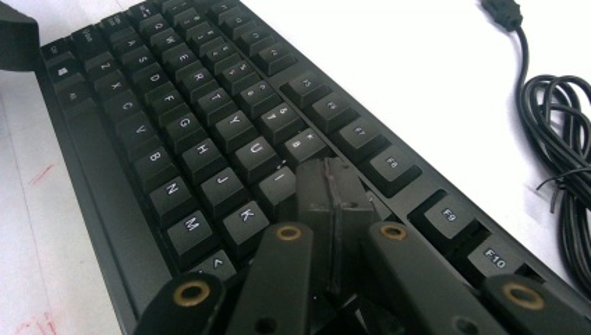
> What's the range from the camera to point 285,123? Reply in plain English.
Its depth is about 134 mm.
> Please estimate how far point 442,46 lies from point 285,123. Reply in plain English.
My estimate is 123 mm.
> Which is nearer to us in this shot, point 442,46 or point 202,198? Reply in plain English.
That would be point 202,198.
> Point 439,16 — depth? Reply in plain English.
Maybe 203 mm.
